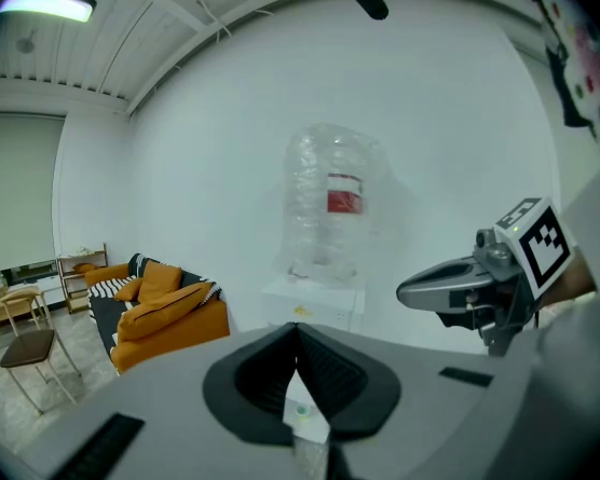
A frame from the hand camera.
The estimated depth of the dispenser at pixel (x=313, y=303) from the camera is 39.9 centimeters.
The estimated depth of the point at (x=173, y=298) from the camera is 64.4 centimeters.
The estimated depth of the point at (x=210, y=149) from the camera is 87.2 centimeters.
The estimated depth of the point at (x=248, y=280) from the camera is 84.5 centimeters.
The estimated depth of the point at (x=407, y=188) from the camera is 54.5 centimeters.
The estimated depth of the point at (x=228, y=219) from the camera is 85.5 centimeters.
